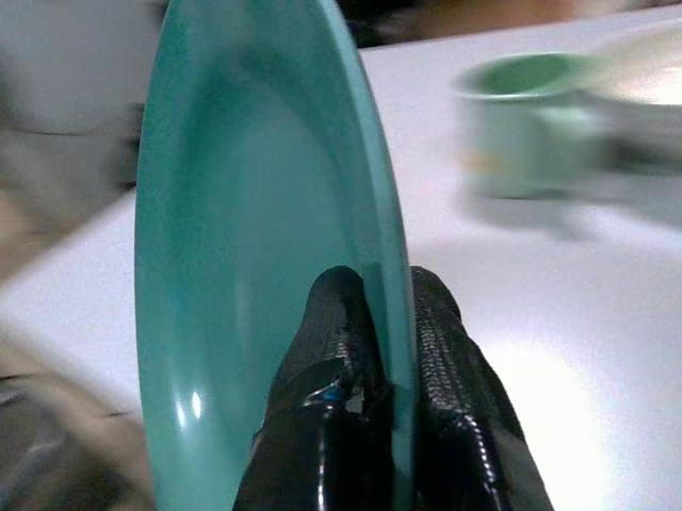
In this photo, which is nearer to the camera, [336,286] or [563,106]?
[336,286]

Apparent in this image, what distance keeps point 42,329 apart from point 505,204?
15.91 inches

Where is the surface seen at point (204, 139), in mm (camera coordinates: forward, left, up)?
(168, 53, 43)

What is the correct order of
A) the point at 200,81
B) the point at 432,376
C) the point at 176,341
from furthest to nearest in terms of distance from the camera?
the point at 176,341 > the point at 200,81 > the point at 432,376

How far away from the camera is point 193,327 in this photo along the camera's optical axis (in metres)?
0.20

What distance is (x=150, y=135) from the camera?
0.596 ft

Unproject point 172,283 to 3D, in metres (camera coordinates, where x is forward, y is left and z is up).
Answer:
(0.205, 0.080, -0.015)

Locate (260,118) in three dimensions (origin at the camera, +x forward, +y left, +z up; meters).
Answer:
(0.136, 0.025, 0.042)

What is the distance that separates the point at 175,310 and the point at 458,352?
17.1 cm

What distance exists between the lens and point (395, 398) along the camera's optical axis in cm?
6.3

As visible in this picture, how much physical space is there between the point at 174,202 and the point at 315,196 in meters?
0.10

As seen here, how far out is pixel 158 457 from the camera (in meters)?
0.19

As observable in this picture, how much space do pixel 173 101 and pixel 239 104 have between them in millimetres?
40

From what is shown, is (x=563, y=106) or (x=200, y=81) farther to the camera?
(x=563, y=106)

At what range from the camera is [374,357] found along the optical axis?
0.07m

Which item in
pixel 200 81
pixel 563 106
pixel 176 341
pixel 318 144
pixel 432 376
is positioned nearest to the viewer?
pixel 432 376

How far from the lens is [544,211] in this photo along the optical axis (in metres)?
0.32

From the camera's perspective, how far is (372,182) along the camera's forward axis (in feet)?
0.21

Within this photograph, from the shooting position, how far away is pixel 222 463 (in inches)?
7.06

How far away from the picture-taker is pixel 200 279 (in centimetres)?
19.5

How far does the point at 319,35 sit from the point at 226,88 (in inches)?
2.93

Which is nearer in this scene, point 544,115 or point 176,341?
point 176,341

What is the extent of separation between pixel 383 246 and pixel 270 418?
0.097ft
